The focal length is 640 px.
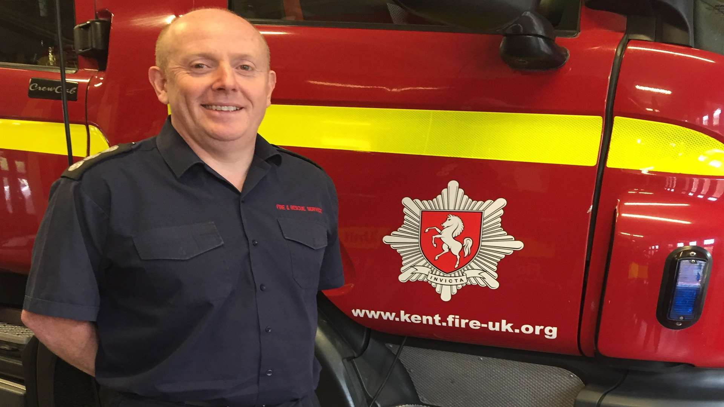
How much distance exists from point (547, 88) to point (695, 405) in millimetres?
842

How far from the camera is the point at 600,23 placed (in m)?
1.65

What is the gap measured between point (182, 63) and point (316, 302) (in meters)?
0.64

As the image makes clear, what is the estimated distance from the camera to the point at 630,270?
1473mm

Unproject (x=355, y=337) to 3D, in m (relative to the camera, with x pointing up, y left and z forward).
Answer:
(-0.38, 0.02, 1.83)

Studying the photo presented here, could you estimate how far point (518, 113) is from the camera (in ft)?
5.21

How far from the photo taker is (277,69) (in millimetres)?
1776

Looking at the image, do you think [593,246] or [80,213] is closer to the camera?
[80,213]

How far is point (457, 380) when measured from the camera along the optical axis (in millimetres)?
1783

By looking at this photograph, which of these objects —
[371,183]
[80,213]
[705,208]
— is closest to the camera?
[80,213]

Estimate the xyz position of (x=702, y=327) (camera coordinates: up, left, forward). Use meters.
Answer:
(-0.28, -0.78, 1.46)

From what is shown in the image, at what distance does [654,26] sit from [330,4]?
89cm

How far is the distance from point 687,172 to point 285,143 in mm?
1018

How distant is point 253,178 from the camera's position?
140 cm

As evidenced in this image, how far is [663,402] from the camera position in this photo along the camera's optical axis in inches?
60.6

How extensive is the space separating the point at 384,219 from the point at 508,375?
0.55 metres

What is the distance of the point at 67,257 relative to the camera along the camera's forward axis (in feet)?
4.00

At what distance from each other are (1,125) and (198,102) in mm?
1062

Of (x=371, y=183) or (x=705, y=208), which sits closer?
(x=705, y=208)

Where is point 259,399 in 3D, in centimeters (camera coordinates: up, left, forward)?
(-42, 22, 135)

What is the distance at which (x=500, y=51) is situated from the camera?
61.4 inches

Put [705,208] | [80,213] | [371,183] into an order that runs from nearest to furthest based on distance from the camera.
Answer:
[80,213] → [705,208] → [371,183]

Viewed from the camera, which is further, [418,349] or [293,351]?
[418,349]
